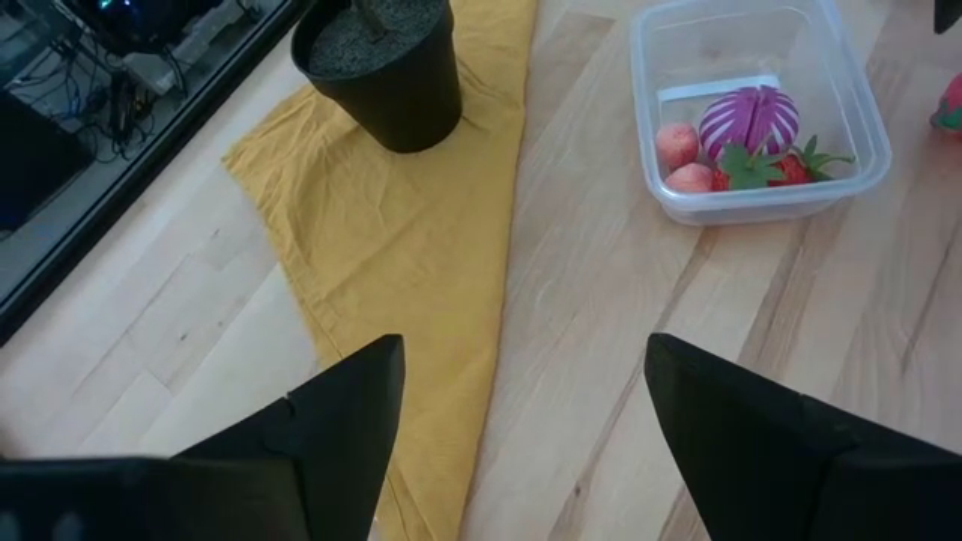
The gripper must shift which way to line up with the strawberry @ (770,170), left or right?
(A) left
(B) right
B
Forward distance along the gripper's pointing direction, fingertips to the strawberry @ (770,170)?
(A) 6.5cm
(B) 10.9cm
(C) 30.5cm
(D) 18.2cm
D
